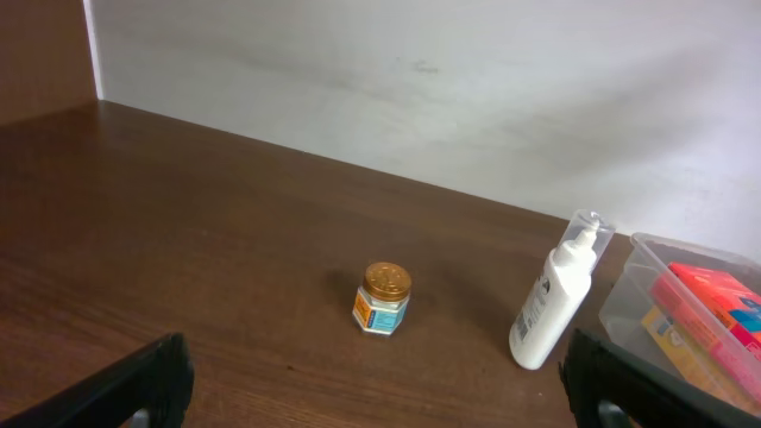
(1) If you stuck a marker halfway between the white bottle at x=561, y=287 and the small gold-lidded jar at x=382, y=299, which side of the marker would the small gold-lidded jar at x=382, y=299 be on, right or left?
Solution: Left
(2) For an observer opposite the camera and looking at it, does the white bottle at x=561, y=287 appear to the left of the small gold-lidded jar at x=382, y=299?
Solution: Yes
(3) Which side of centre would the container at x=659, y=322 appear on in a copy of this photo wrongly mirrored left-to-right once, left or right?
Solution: Left
